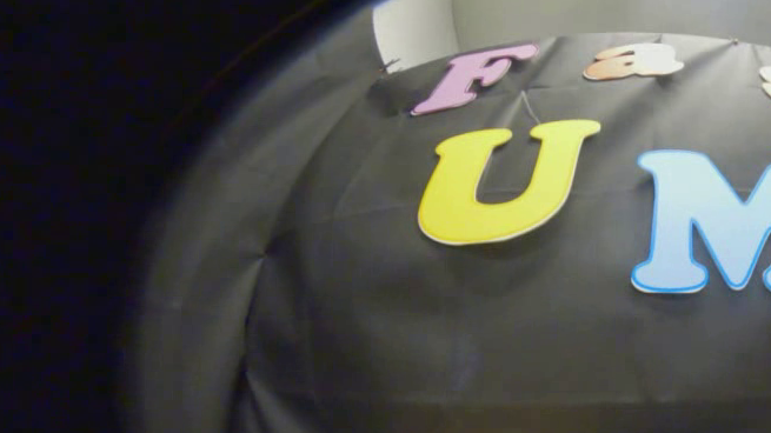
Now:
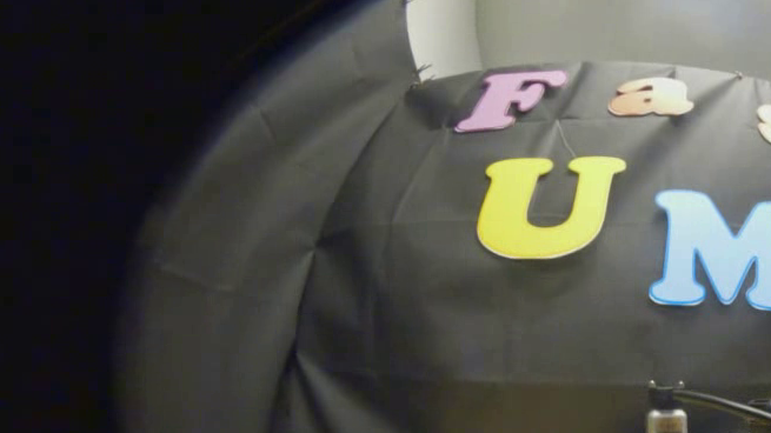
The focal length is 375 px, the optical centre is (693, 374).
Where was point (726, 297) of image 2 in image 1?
[736, 280]
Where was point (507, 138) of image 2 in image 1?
[466, 115]
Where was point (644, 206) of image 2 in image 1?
[624, 172]
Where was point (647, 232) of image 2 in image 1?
[629, 203]
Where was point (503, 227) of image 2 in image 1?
[447, 209]
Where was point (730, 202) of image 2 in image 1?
[734, 164]
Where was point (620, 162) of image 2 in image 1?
[594, 125]
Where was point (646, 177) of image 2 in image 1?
[627, 140]
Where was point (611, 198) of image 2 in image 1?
[581, 164]
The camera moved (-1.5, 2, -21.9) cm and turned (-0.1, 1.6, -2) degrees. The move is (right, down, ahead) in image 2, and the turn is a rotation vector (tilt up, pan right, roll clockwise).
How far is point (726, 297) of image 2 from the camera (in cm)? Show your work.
In image 1: (736, 280)
Lens distortion: too large to triangulate
Depth by eye ≈ 83.8 cm
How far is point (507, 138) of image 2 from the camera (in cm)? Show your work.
In image 1: (466, 115)
Lens distortion: too large to triangulate
Depth by eye ≈ 77.0 cm
